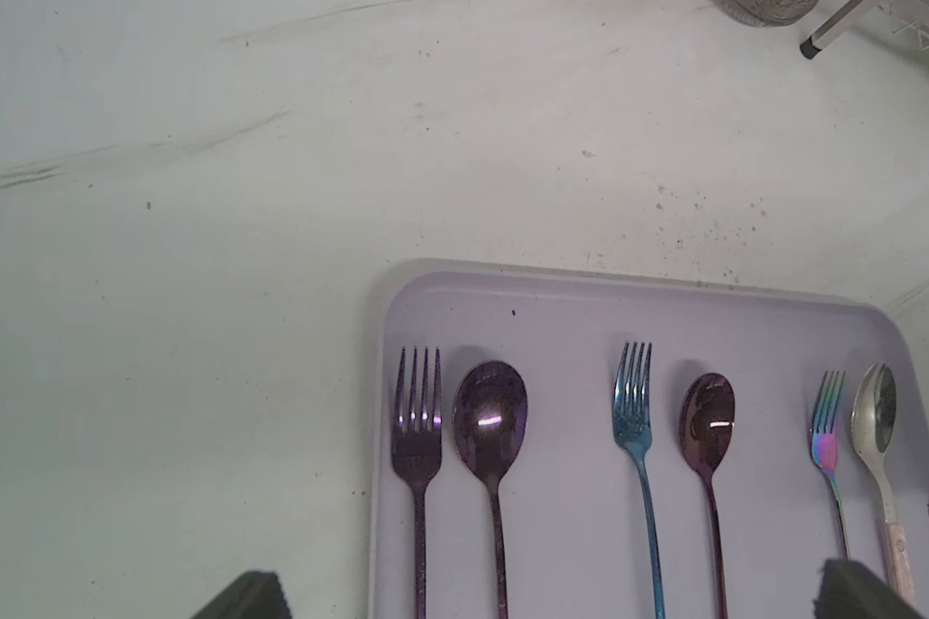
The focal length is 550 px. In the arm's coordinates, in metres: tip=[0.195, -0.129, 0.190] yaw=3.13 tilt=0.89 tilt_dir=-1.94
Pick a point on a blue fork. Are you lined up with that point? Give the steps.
Blue fork: pixel (630, 393)
Going straight down, the gripper lands at: (357, 524)
Error right in the picture ≈ 0.144 m
Error up in the picture ≈ 0.062 m
Picture right, in the arm's axes = (cos(yaw), sin(yaw)) = (cos(3.13), sin(3.13)) = (-1.000, 0.012)
Picture up, in the arm's axes = (-sin(yaw), cos(yaw)) = (-0.012, -1.000)
Move = error right × picture right + error up × picture up = 0.144 × (-1.000, 0.012) + 0.062 × (-0.012, -1.000) = (-0.145, -0.060) m
Goal = tip + move = (0.195, -0.129) + (-0.145, -0.060) = (0.050, -0.189) m
Distance to move = √((-0.145)² + (-0.060)²) = 0.157 m
Lined up (within 0.02 m)? 0.157 ≥ 0.02, so no
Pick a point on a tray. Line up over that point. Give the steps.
Tray: pixel (548, 322)
Going straight down, the gripper lands at: (357, 524)
Error right in the picture ≈ 0.097 m
Error up in the picture ≈ 0.097 m
Picture right, in the arm's axes = (cos(yaw), sin(yaw)) = (cos(3.13), sin(3.13)) = (-1.000, 0.012)
Picture up, in the arm's axes = (-sin(yaw), cos(yaw)) = (-0.012, -1.000)
Move = error right × picture right + error up × picture up = 0.097 × (-1.000, 0.012) + 0.097 × (-0.012, -1.000) = (-0.098, -0.096) m
Goal = tip + move = (0.195, -0.129) + (-0.098, -0.096) = (0.097, -0.225) m
Distance to move = √((-0.098)² + (-0.096)²) = 0.137 m
Lined up already (within 0.02 m)? 0.137 ≥ 0.02, so no
